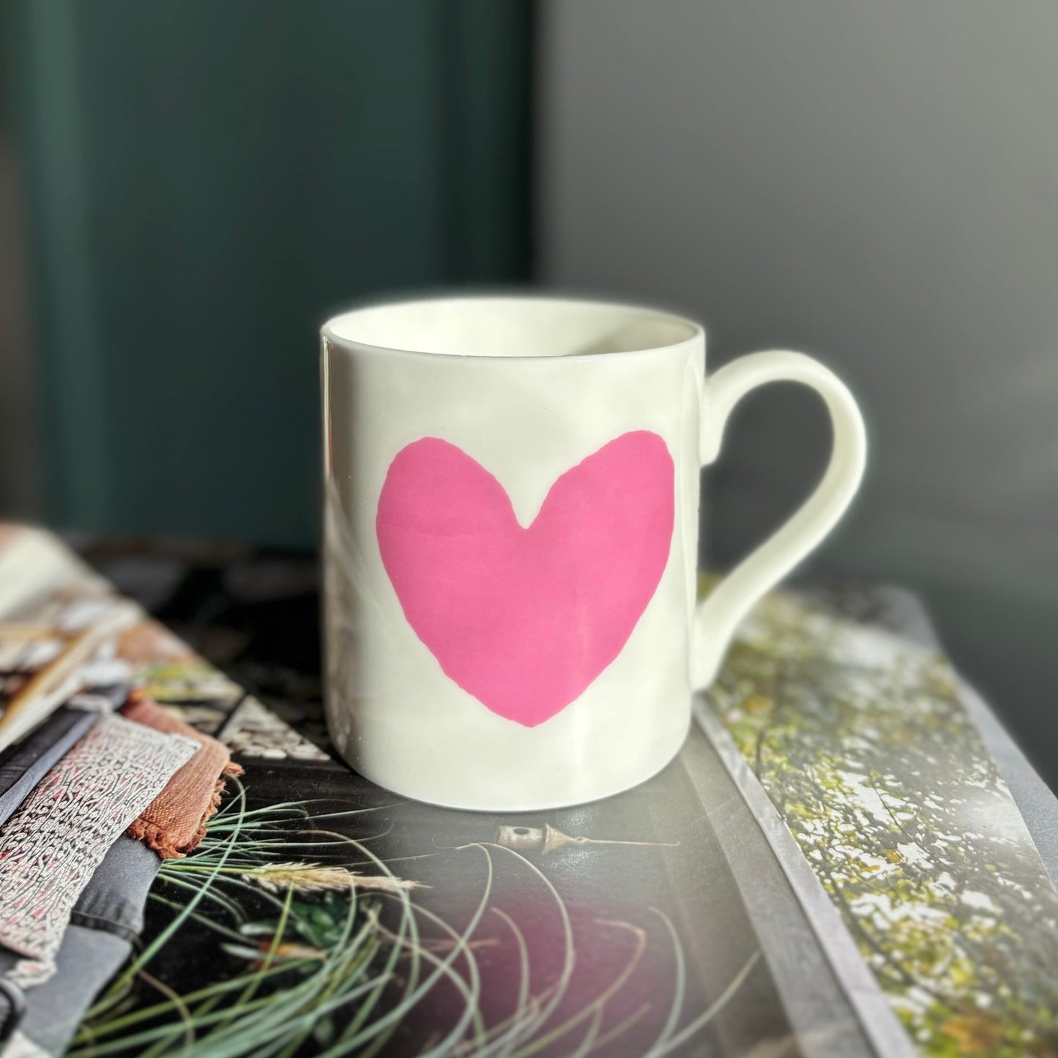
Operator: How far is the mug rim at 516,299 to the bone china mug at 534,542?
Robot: They're about 3 in apart.
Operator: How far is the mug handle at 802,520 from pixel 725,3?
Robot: Estimated: 7 in.
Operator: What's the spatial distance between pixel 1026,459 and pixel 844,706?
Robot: Around 5 in.
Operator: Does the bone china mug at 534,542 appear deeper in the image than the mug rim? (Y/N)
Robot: N.
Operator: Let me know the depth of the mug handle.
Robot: Approximately 13 in.
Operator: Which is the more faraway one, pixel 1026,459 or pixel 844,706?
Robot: Pixel 1026,459 is deeper.
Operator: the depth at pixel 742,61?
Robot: 18 in.
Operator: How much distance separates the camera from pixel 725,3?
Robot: It's 17 in away.
